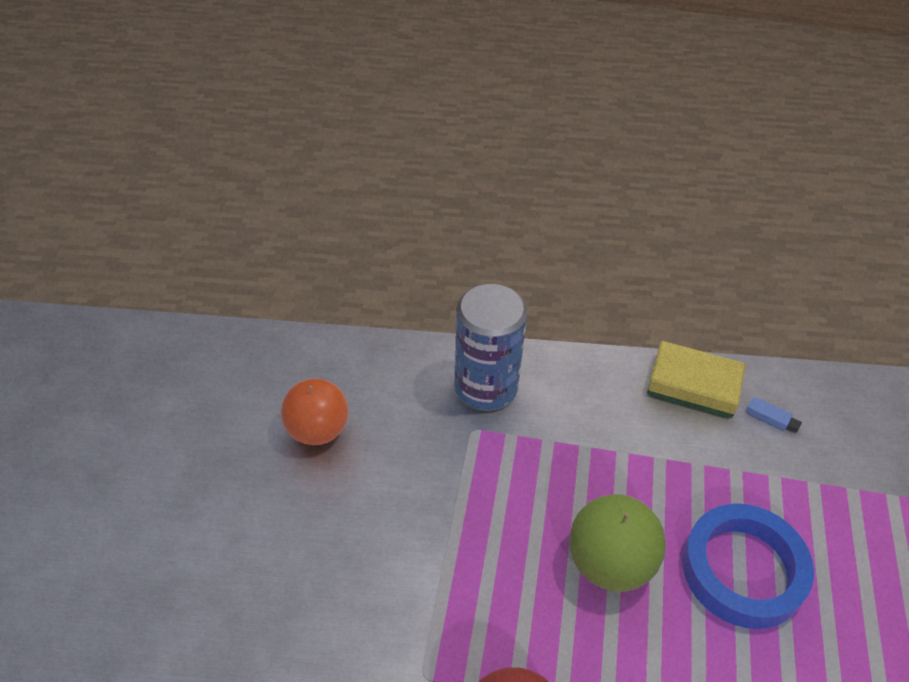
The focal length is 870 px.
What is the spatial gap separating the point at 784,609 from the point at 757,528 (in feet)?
0.27

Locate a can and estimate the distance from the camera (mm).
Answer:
(489,346), 803 mm

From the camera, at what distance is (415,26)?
2.94 metres

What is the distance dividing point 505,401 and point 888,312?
63.44 inches

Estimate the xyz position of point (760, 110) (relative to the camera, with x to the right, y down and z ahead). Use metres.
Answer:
(0.935, -0.704, 2.670)

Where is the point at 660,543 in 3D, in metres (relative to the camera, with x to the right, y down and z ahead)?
(0.170, 0.167, 0.722)

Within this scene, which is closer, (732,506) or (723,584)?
(723,584)

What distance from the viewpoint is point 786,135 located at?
2.59 m

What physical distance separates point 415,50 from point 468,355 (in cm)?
224.4

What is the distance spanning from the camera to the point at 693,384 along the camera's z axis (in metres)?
0.88

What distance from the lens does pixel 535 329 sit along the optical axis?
6.786ft

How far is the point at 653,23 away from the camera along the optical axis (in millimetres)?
2993

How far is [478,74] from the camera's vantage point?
108.93 inches

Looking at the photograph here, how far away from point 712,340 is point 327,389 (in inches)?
56.29

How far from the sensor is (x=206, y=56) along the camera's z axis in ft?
9.20

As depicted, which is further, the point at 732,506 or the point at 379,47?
the point at 379,47

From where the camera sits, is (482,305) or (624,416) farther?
(624,416)

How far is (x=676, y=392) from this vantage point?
88.2cm
